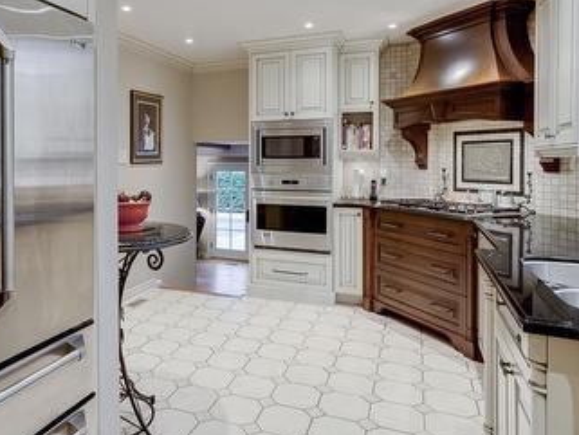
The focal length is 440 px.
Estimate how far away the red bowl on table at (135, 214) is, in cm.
200.0
